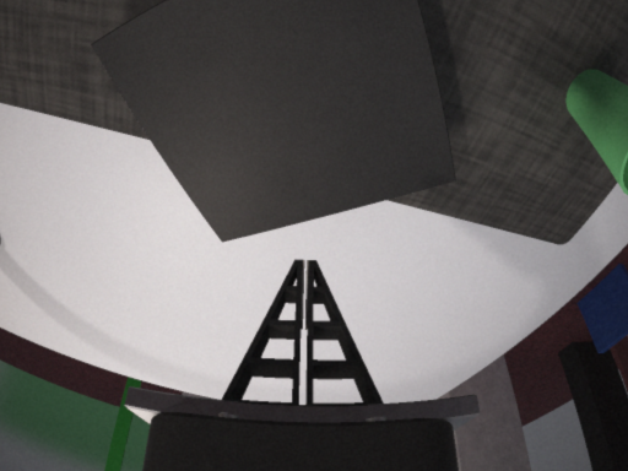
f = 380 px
fingertip distance (the cup near (621, 128)) (metres): 0.218
TCP to the surface at (91, 33) along tool axis (metres): 0.166
fingertip plane to the surface at (292, 27) (metres): 0.118
